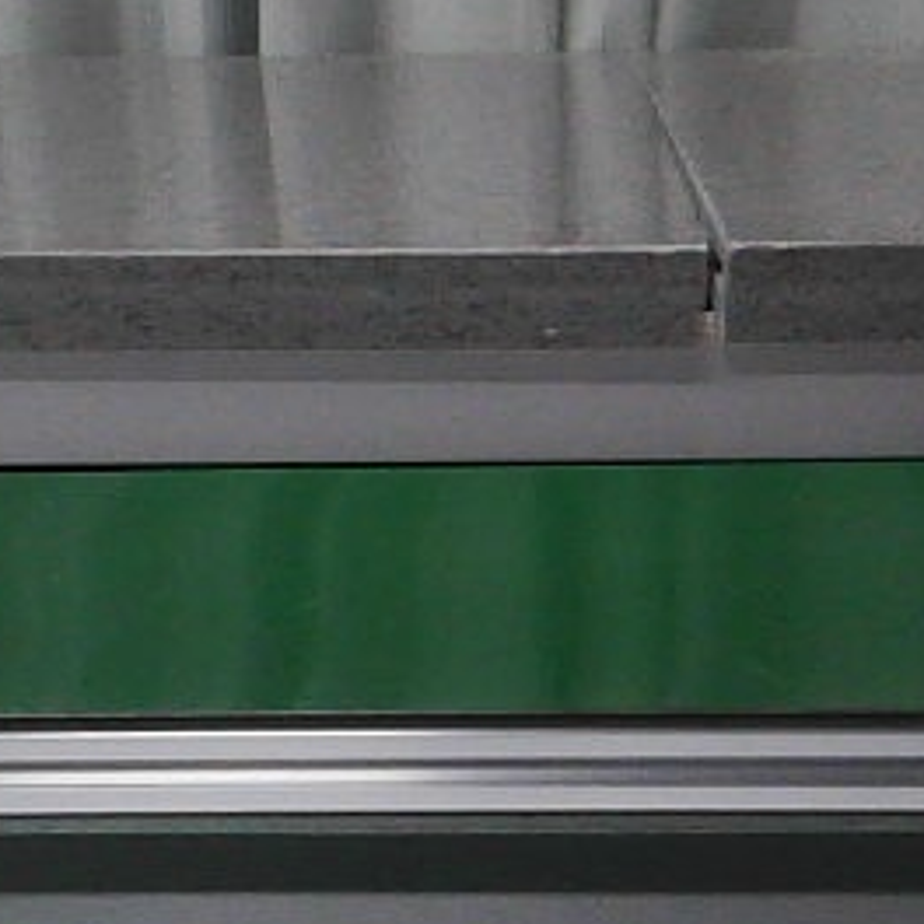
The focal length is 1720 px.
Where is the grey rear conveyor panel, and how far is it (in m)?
(5, 411), 0.689 m
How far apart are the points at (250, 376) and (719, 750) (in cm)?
37.0
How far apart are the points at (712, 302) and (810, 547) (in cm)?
23.6
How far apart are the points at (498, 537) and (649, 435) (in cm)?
24.9
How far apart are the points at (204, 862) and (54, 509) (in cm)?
10.8
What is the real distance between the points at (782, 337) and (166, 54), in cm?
73.8
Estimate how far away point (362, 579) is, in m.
0.43
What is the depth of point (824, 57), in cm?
125.3
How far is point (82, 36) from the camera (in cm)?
129.5
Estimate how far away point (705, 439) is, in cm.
68.2
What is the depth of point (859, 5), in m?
1.25
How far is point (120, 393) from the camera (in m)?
0.69
